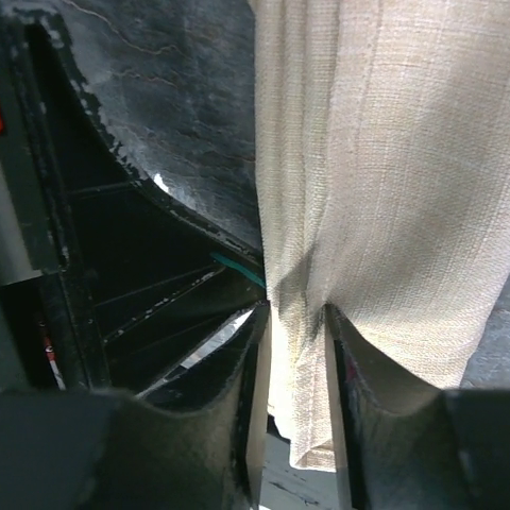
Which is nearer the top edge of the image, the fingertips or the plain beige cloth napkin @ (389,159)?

the plain beige cloth napkin @ (389,159)

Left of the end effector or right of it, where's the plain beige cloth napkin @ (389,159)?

right

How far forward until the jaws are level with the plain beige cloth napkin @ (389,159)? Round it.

1 in

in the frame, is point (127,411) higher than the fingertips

no

